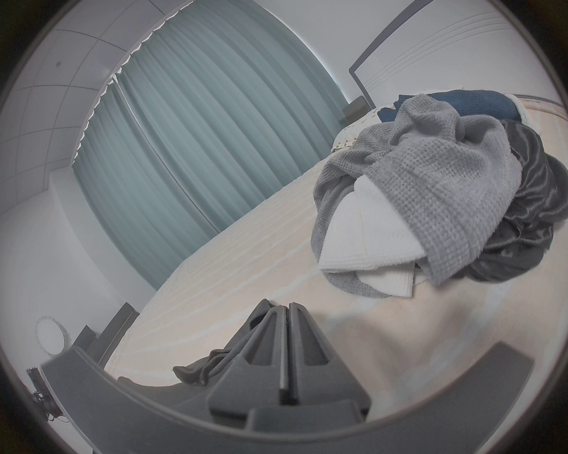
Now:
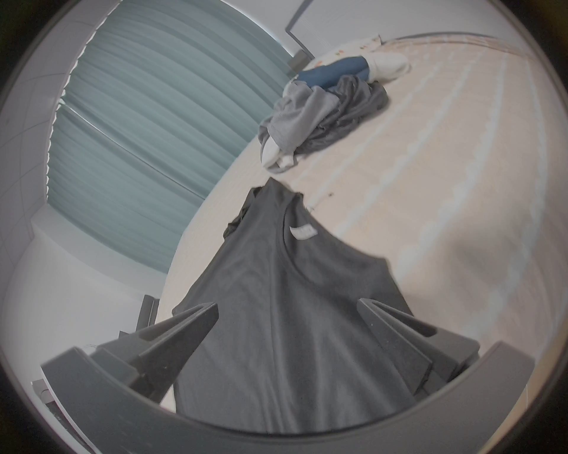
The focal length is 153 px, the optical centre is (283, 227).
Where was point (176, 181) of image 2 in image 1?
[195, 203]
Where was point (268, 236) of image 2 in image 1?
out of view
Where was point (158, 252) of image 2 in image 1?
[155, 265]
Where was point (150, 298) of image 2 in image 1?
[130, 308]
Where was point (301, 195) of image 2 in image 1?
out of view
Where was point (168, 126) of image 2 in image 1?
[205, 143]
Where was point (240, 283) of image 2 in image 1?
out of view
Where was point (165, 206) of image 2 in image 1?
[177, 224]
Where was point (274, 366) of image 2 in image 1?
out of view
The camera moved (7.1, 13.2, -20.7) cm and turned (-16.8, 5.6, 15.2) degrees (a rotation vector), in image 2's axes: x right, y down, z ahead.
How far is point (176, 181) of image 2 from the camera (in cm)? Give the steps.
In image 1: (195, 203)
Lens distortion: too large to triangulate
Depth ≈ 138.1 cm
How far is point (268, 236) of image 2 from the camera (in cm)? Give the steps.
In image 1: out of view, so can't triangulate
Depth ≈ 24.6 cm
